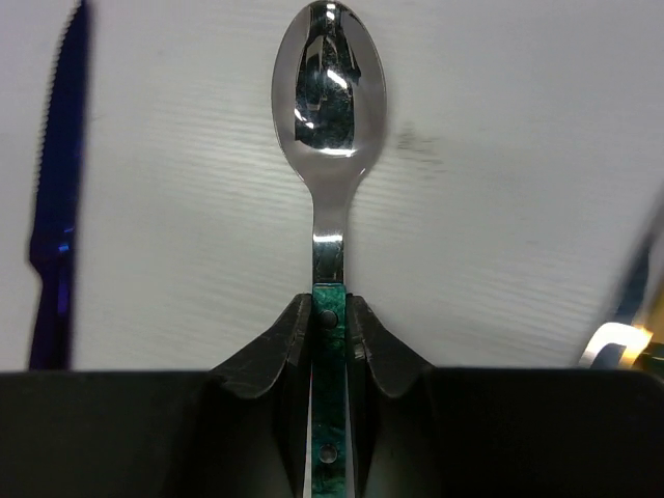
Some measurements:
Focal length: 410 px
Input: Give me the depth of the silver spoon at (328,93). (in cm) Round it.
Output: 13 centimeters
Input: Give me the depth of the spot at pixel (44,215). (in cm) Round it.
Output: 17 centimeters
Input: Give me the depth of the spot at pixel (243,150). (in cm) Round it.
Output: 16 centimeters
